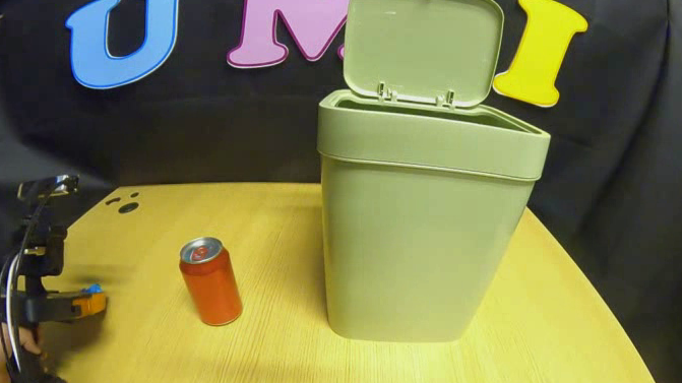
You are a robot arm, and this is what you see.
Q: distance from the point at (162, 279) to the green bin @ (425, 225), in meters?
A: 0.419 meters
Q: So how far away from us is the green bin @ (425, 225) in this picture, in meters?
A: 0.276 meters
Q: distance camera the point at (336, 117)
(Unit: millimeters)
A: 248 millimeters
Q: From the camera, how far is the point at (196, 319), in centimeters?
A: 37.4 centimeters
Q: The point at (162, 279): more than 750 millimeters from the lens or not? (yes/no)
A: No
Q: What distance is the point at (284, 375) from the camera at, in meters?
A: 0.298 meters
